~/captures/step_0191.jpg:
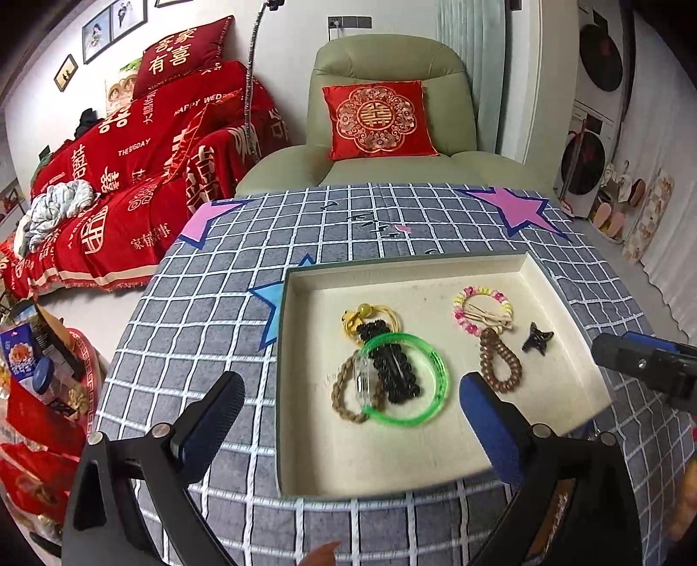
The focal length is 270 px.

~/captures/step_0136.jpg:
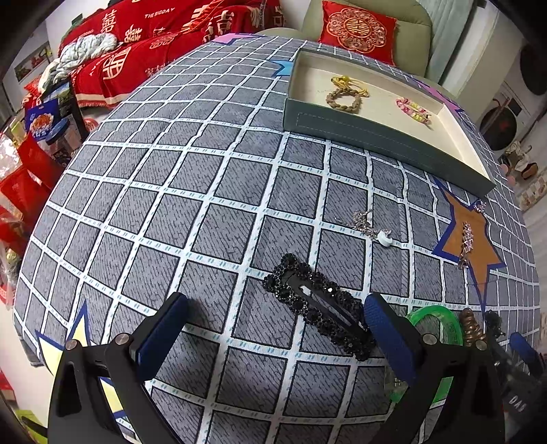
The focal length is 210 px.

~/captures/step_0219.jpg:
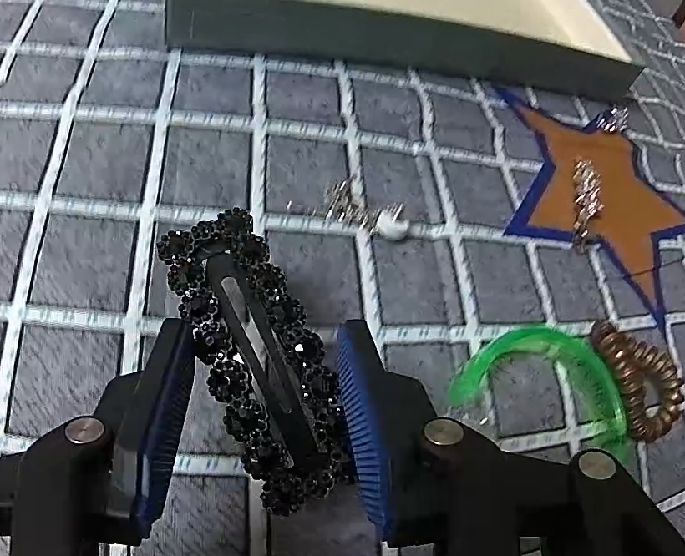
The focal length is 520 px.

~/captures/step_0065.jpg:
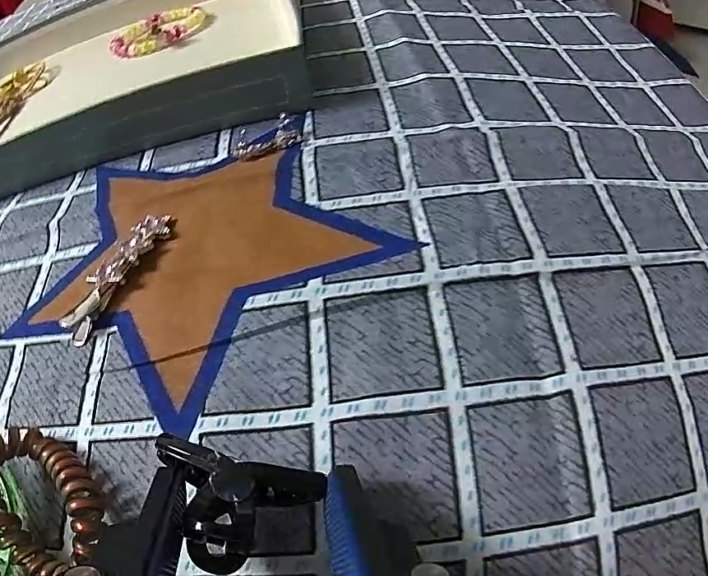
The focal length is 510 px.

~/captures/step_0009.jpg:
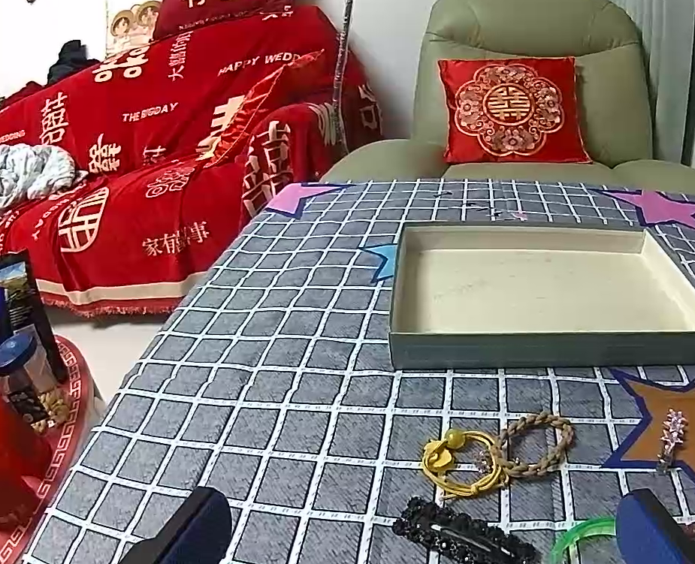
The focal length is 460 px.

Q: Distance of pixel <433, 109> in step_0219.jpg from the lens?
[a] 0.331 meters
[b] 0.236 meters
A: b
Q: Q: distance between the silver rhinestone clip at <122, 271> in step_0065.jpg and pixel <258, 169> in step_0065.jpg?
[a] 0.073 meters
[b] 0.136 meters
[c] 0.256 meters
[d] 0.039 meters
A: a
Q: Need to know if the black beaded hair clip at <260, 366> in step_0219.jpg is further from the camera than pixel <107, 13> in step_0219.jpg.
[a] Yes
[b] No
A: b
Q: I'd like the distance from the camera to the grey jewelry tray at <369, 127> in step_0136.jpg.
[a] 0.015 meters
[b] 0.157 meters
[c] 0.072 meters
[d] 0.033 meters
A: b
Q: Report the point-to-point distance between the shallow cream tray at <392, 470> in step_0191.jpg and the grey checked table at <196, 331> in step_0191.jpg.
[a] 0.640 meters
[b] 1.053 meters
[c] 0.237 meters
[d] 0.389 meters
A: c
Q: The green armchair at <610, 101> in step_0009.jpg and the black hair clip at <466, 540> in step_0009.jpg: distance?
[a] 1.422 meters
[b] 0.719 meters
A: a
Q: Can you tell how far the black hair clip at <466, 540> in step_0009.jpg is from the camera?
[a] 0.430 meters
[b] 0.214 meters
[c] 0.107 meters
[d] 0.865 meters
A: b
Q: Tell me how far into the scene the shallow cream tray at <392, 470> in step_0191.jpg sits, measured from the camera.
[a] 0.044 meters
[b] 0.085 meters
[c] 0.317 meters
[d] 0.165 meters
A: d
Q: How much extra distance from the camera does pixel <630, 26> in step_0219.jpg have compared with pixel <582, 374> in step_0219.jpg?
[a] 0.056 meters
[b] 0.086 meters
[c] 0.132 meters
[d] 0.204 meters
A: d
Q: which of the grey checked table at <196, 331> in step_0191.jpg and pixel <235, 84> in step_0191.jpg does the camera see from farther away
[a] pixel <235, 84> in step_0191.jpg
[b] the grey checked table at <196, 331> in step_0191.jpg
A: a
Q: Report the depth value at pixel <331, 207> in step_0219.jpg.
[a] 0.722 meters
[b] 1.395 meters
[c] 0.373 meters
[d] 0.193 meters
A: d
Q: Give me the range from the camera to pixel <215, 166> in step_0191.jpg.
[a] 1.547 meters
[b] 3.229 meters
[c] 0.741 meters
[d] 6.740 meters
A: c
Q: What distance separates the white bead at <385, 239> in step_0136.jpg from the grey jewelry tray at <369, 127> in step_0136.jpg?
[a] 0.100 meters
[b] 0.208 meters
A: a
